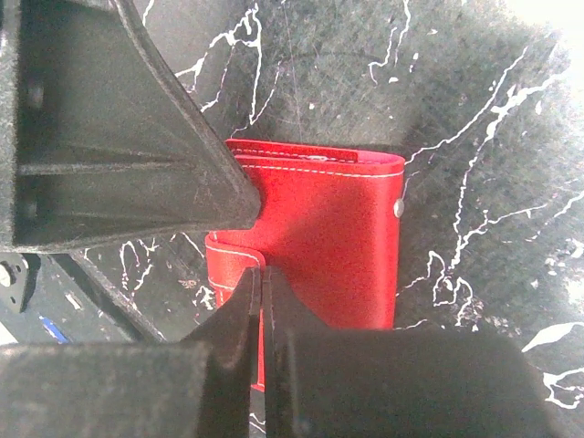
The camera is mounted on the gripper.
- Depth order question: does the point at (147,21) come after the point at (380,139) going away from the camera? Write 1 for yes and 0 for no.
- 1
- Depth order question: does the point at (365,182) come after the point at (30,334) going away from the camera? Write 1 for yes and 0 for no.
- 0
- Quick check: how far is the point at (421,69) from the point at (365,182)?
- approximately 3.8 centimetres
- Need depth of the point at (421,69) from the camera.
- approximately 12.3 centimetres
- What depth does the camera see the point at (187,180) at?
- approximately 12.1 centimetres
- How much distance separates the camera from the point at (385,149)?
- approximately 13.6 centimetres
